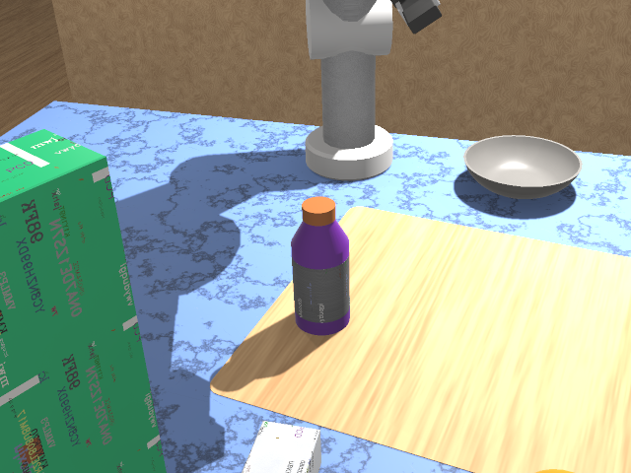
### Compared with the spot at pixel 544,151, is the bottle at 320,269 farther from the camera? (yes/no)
no

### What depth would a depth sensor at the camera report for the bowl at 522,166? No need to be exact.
101 centimetres

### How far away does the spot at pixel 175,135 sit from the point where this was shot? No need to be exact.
114 centimetres

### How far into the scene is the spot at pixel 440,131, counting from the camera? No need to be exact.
117 centimetres

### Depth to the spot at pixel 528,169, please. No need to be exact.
100 centimetres

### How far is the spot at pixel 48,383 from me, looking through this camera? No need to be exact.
45 centimetres

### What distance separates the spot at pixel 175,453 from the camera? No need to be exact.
62 centimetres

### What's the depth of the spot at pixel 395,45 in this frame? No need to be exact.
112 centimetres

